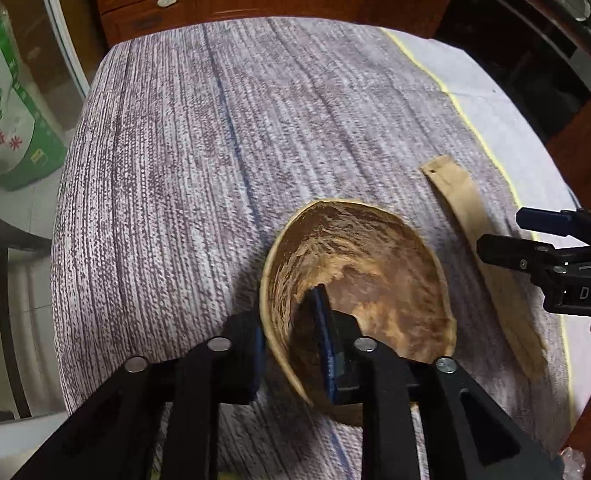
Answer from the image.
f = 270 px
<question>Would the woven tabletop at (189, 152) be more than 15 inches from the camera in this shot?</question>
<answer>no</answer>
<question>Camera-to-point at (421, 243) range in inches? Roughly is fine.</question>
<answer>5</answer>
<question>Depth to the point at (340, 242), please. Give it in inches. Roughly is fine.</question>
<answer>5</answer>
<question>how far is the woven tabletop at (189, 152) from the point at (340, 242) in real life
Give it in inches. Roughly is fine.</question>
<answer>4</answer>
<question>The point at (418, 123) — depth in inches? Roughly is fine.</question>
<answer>8</answer>
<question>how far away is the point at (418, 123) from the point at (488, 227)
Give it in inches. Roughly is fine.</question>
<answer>4</answer>
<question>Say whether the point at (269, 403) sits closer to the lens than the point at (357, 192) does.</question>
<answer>yes</answer>
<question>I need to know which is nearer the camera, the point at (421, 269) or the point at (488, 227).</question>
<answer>point at (421, 269)</answer>
